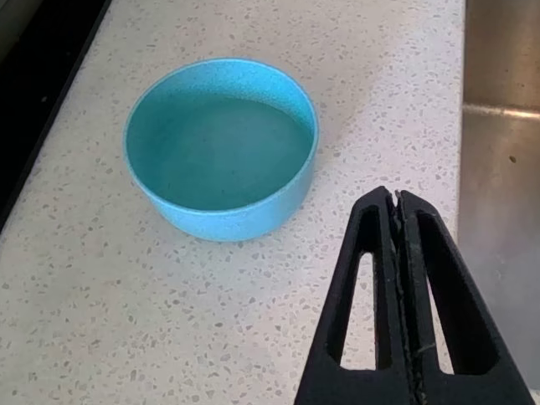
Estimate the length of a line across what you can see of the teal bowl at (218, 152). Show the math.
Real span ~ 12.4 cm
Edge pixels: (206, 239), (232, 58)
Apparent span = sqrt((232 - 206)**2 + (239 - 58)**2) = 183 px
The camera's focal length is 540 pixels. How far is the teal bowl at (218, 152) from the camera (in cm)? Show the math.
Depth = focal length * real span / apparent span = 540 * 12.4 / 183 = 36.6 cm
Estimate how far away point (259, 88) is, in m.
0.378
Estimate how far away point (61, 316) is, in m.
0.336
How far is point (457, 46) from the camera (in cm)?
43.6
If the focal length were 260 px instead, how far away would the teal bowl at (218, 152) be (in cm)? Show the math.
Depth = focal length * real span / apparent span = 260 * 12.4 / 183 = 17.6 cm
